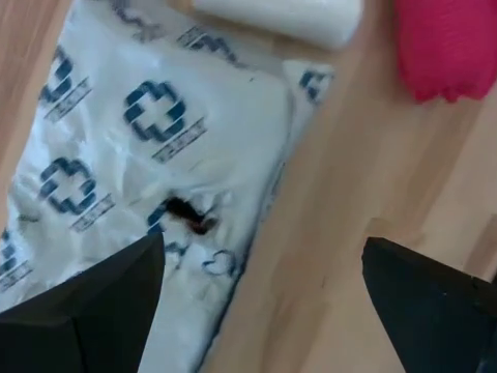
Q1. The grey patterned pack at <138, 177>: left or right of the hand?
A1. left

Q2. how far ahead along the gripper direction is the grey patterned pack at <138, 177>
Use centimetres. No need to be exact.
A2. 3

